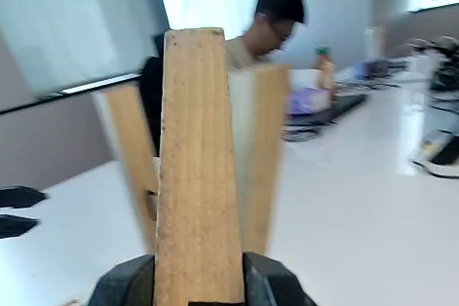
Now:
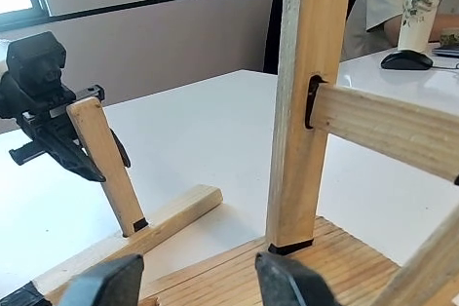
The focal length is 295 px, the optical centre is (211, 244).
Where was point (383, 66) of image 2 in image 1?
hidden
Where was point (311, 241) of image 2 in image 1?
hidden
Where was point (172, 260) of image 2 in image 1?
out of view
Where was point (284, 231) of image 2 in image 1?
hidden
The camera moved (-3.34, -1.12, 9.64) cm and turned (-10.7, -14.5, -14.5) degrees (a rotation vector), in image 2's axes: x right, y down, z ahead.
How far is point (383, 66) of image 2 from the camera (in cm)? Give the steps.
In image 1: hidden, so can't triangulate
Depth by eye ≈ 69.4 cm
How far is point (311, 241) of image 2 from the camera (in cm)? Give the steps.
In image 1: hidden, so can't triangulate
Depth by eye ≈ 23.7 cm
